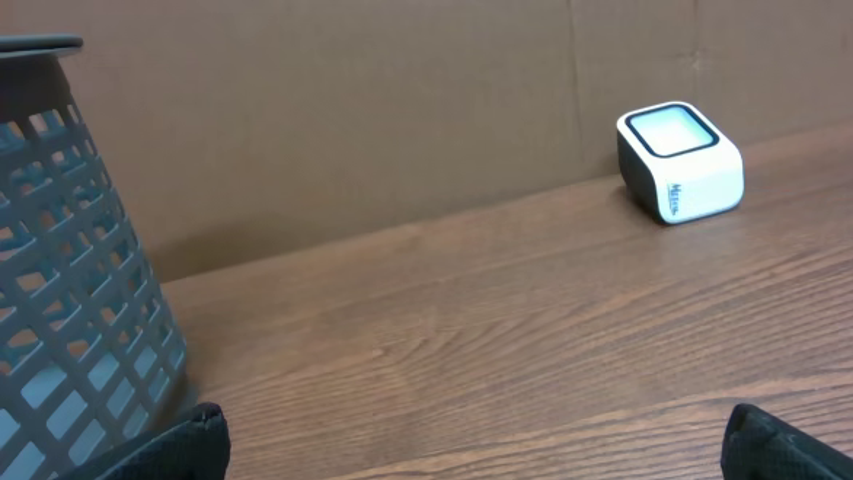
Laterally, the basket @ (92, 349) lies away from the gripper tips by twenty-two centimetres to the left.
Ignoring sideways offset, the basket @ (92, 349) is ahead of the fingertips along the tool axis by sixteen centimetres.
